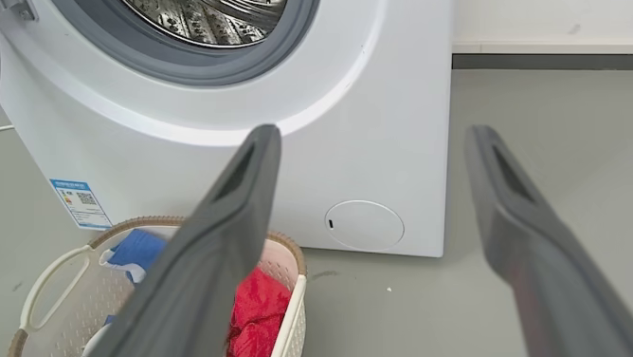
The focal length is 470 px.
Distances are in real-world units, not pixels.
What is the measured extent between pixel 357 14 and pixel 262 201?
413 mm

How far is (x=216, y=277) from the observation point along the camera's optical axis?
0.082 metres

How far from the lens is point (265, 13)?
2.872 ft

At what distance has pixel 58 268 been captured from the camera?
60.4 centimetres

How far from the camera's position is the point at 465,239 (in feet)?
2.439

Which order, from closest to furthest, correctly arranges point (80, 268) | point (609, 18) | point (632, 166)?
point (80, 268) < point (632, 166) < point (609, 18)

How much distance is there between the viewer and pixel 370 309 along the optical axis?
2.257ft

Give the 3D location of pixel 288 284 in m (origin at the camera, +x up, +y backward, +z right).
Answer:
(-0.132, -0.628, -0.035)

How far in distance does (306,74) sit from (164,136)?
0.222 metres

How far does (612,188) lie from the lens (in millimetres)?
769

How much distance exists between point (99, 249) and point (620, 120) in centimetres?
94.6

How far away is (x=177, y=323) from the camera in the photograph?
7.3cm

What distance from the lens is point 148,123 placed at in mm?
639

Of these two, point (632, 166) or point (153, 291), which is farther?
point (632, 166)

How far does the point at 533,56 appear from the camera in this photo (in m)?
1.030

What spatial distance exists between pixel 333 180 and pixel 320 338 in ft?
0.708

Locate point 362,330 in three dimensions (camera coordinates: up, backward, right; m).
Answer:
(-0.204, -0.667, 0.063)

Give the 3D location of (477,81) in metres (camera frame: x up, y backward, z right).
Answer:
(0.227, -1.058, 0.375)

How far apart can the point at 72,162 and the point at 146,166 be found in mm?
124

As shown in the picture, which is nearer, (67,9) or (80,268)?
(67,9)

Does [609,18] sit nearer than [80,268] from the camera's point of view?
No

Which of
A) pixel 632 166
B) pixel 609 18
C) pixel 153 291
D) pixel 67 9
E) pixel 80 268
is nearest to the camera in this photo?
pixel 153 291

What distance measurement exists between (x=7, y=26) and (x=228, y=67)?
0.278 meters
